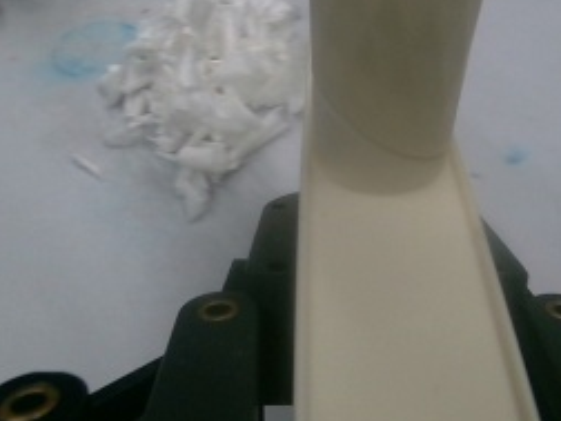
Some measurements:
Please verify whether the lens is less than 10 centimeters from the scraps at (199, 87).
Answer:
no
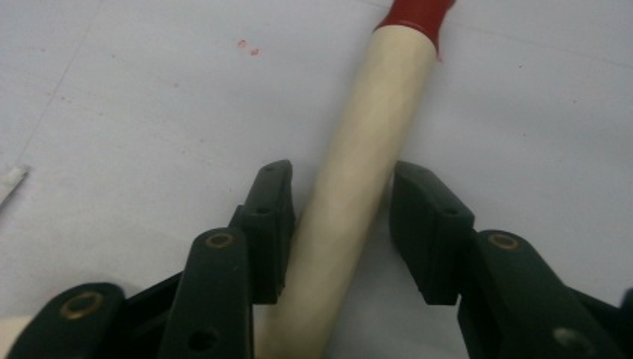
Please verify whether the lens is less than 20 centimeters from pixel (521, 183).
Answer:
yes
